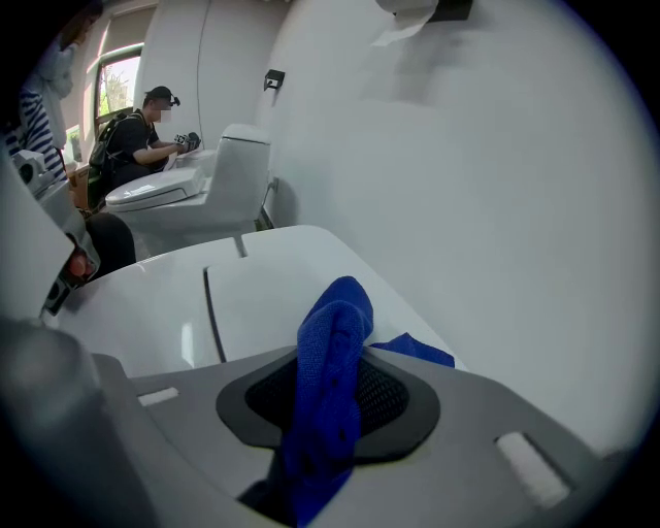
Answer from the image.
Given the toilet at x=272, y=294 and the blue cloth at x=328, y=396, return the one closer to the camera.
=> blue cloth
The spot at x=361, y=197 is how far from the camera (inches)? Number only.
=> 14.1
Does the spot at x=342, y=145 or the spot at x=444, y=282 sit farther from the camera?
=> spot at x=342, y=145
